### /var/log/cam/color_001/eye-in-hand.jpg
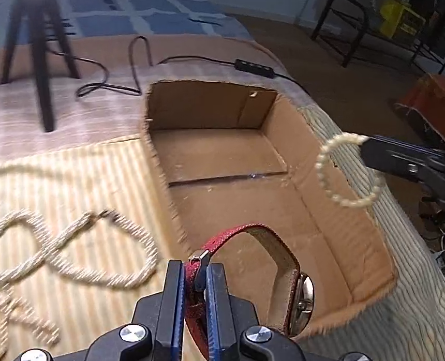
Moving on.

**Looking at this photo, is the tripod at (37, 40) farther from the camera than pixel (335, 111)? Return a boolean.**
False

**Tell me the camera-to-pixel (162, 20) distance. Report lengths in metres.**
0.615 m

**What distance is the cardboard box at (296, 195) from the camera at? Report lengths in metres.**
0.346 m

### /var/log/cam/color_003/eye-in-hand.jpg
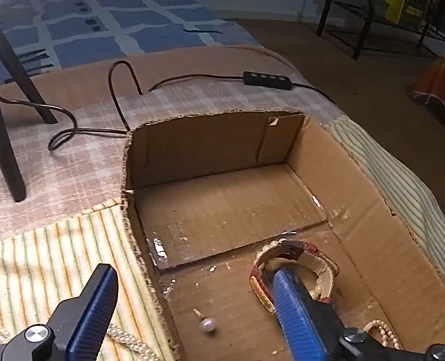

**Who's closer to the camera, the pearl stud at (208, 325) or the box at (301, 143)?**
The pearl stud

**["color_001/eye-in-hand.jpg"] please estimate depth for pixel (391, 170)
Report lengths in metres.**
0.168 m

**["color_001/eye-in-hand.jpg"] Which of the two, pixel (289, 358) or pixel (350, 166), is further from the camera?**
Pixel (350, 166)

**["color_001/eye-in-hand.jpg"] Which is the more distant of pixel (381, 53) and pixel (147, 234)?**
Pixel (381, 53)

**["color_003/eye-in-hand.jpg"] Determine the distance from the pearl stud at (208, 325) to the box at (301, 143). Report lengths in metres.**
0.180 m

